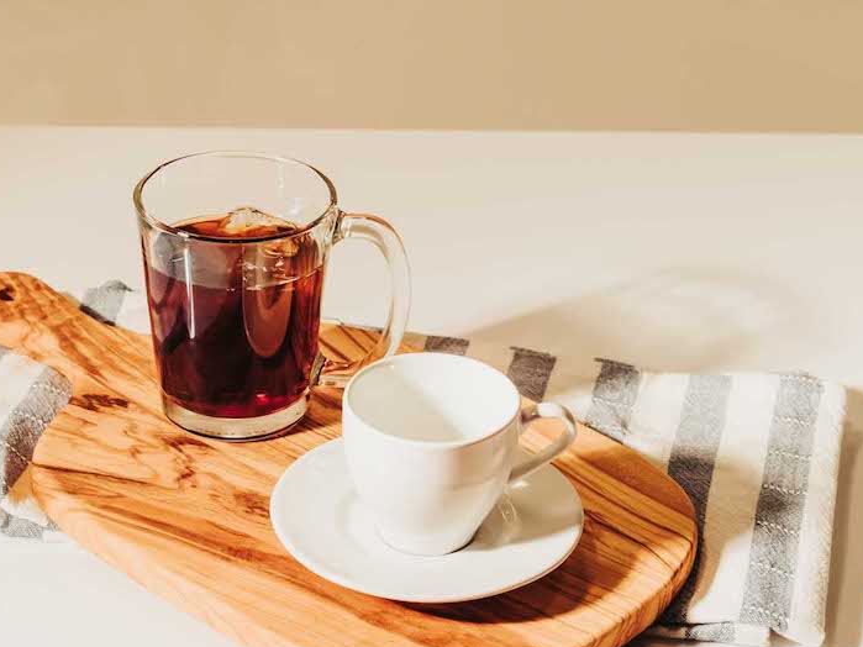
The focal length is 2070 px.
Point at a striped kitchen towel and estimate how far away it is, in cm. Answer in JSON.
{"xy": [656, 415], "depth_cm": 94.1}
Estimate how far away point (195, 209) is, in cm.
92.7
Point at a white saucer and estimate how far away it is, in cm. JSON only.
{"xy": [412, 578], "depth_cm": 79.7}
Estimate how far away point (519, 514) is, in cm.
83.5
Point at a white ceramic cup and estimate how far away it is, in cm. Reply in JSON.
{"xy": [437, 445], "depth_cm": 77.2}
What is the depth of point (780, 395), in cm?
93.7
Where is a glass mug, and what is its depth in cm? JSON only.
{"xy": [248, 288], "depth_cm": 87.3}
